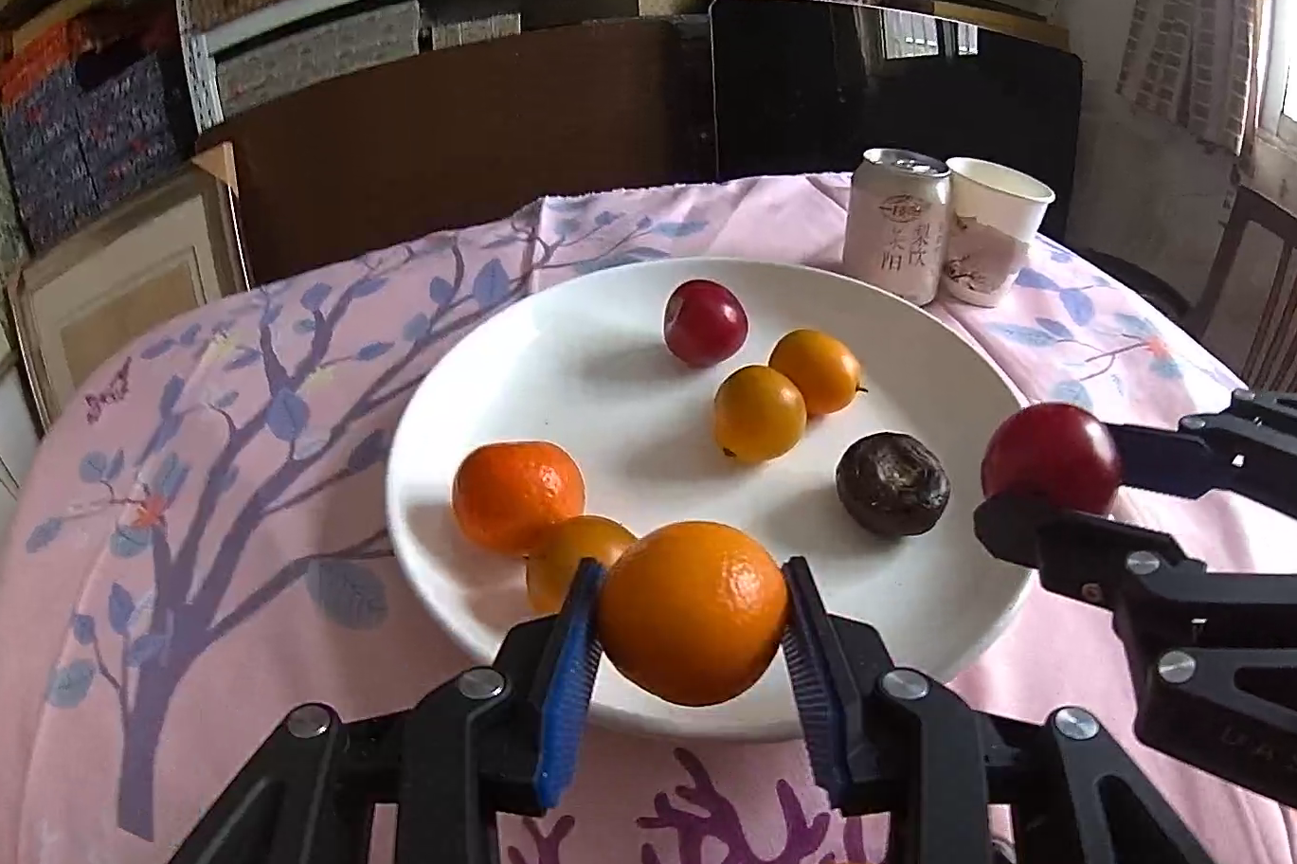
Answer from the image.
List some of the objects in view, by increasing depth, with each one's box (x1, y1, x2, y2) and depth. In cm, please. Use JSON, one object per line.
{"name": "dark wrinkled fruit", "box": [836, 432, 950, 538], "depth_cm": 19.4}
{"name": "red tomato", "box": [663, 279, 748, 368], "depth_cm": 26.1}
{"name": "white plate", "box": [387, 259, 1031, 740], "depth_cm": 27.9}
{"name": "paper cup", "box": [942, 158, 1055, 306], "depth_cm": 29.5}
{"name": "beverage can", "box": [842, 148, 950, 304], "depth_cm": 30.7}

